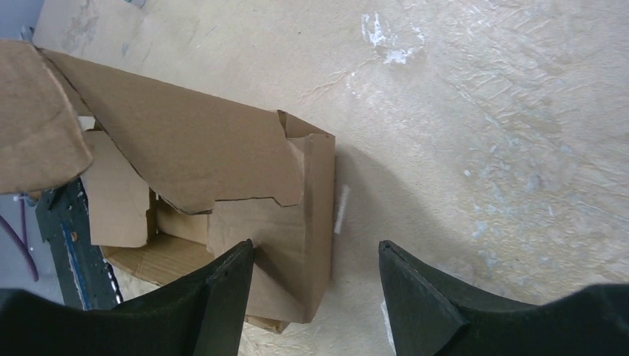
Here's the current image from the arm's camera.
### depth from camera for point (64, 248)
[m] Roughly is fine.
I'd estimate 0.42 m.

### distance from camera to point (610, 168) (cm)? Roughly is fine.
Depth: 13 cm.

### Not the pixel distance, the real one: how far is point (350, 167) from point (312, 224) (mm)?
Around 62 mm, point to point.

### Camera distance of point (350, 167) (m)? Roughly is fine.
It's 0.20 m away.

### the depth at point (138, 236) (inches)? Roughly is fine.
The depth is 9 in.

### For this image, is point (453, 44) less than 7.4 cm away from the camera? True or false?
False.

